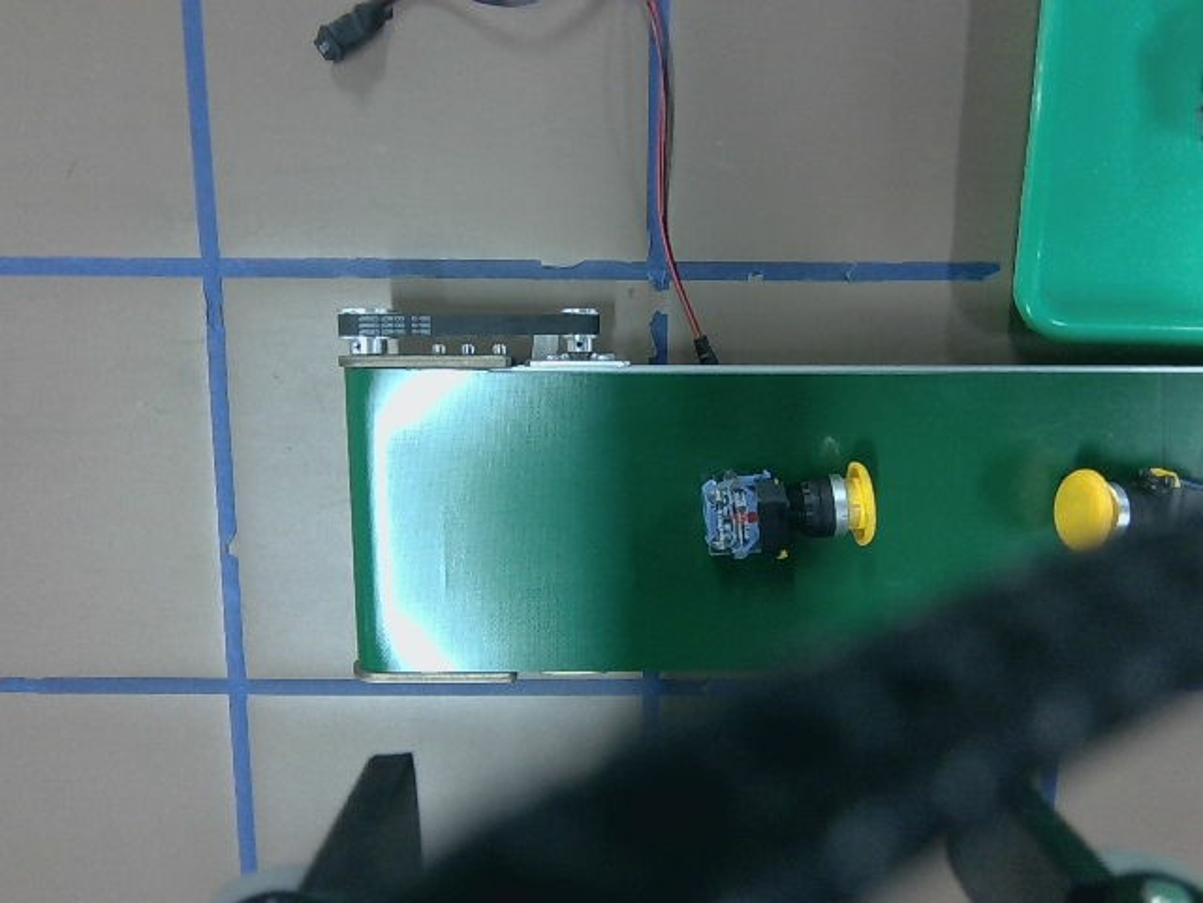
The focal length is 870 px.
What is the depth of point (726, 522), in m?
0.41
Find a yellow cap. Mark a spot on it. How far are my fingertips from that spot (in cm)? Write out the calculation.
Where the fingertips would meet: at (674, 767), depth: about 16.0 cm
Yellow cap: at (1083, 506), depth: about 41.3 cm
Forward = object depth - fingertip depth = 41.3 - 16.0 = 25.3 cm
Right of the fingertips: about 21.4 cm
Down from the fingertips: about -3.3 cm
Distance = sqrt(forward^2 + right^2 + down^2) = sqrt(25.3^2 + 21.4^2 + (-3.3)^2) = 33.3 cm
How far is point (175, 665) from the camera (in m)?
0.50
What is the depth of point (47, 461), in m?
0.48
